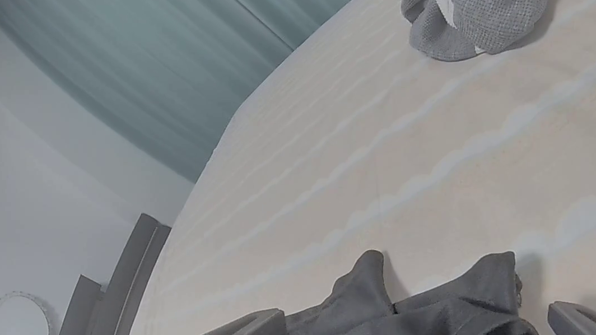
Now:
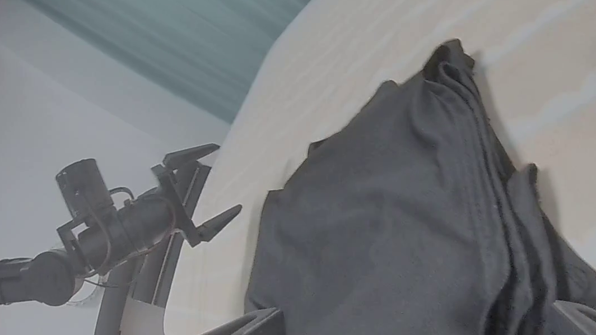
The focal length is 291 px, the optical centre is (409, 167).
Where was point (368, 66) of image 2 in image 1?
[337, 194]
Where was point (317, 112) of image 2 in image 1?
[273, 240]
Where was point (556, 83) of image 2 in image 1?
out of view
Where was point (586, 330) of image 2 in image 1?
on the gripper
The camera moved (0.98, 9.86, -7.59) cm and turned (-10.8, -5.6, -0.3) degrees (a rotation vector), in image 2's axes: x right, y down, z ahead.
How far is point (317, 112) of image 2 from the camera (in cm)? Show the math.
Same point in image 1: (273, 240)
Lens distortion: too large to triangulate
Depth by eye ≈ 39.7 cm
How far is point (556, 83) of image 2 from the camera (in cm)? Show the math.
Same point in image 1: out of view, so can't triangulate
Depth by eye ≈ 15.5 cm
